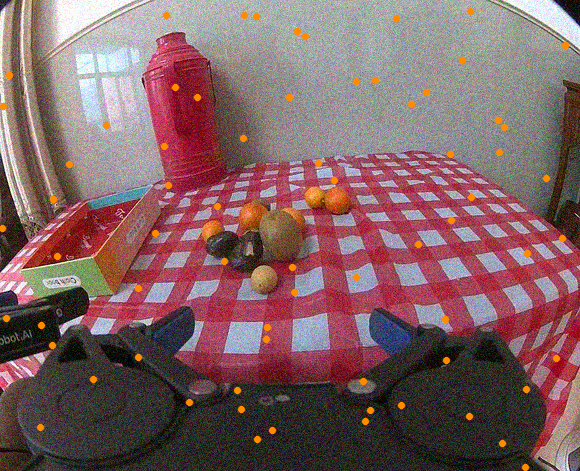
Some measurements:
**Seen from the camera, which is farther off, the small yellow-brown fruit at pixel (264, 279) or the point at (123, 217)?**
The point at (123, 217), it's more distant.

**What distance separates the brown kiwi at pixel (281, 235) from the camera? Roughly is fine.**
Around 27 cm.

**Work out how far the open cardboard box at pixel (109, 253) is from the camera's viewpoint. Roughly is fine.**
It's roughly 28 cm from the lens.

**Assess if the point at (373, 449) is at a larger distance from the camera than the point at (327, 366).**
No.

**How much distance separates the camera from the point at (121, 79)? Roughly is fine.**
It's 53 cm away.

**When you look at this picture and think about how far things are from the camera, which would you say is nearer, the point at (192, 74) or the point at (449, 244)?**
Going with the point at (449, 244).

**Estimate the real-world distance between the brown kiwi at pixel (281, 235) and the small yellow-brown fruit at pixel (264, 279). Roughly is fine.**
It's about 5 cm.

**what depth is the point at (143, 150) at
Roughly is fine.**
That's 64 cm.

